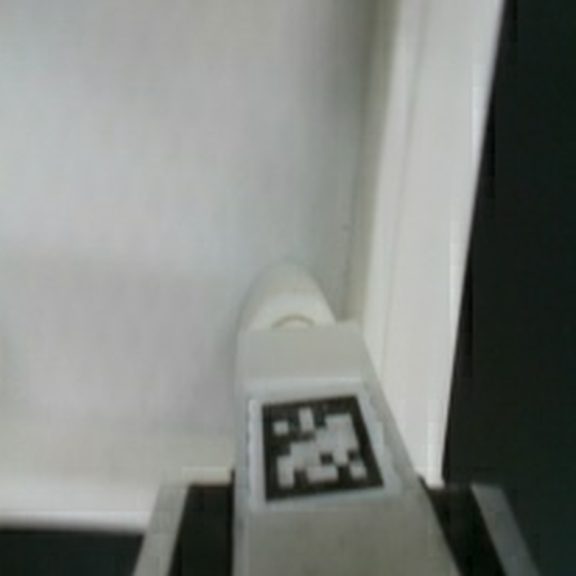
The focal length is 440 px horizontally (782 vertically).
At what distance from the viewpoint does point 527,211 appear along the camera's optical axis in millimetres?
154

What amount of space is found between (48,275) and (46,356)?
16 mm

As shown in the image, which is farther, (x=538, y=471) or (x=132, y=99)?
(x=538, y=471)

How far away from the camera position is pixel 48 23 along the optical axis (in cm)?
13.2

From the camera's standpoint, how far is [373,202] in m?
0.131

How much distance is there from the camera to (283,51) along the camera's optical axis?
0.140 meters

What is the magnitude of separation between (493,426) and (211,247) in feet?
0.364

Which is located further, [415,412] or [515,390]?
[515,390]

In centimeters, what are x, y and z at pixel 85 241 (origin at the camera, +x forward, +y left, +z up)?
(14.3, 6.5, 0.8)

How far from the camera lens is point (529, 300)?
0.523 ft

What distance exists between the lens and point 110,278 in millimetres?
145

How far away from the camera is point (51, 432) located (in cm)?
15.1

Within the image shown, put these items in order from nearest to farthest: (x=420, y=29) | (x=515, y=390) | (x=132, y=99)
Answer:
(x=420, y=29) → (x=132, y=99) → (x=515, y=390)

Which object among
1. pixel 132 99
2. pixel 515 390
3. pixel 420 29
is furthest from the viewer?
pixel 515 390

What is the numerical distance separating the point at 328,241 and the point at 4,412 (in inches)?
4.42

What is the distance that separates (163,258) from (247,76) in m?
0.043

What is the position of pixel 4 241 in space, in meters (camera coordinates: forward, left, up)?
(0.140, 0.089, 0.008)

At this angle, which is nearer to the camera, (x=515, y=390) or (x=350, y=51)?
(x=350, y=51)

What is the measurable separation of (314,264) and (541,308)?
85 mm

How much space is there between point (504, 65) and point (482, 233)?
0.032m

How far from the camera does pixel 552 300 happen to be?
0.160m

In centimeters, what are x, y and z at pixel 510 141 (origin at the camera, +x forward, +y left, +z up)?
(15.0, -7.6, 2.8)

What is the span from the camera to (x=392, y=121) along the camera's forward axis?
122mm
